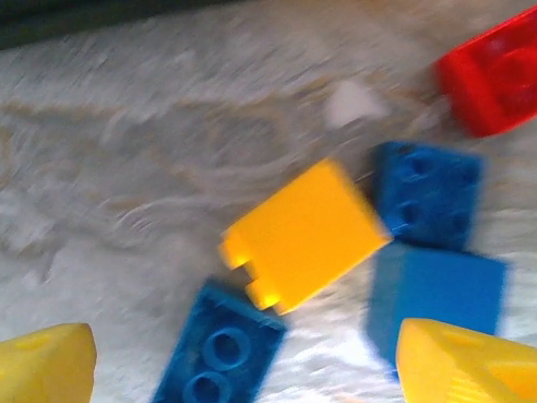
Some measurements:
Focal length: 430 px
To avoid crossing, the arm entering from the image's left edge should take which object, the blue lego at (427,186) or the blue brick at (230,341)? the blue brick
Sweeping upward from the bottom border of the picture, would the blue brick at (230,341) be reached after the red lego at (520,69)? no
Does nudging the blue brick at (230,341) toward the right edge of the picture mean closing in on the blue lego at (427,186) sideways? yes
Hooking the red lego at (520,69) and towing it rightward across the picture would take it which way, toward the centre or away from the centre? away from the centre
Someone who gets it wrong says the red lego at (520,69) is on which side of the gripper in the camera view, right or left? left
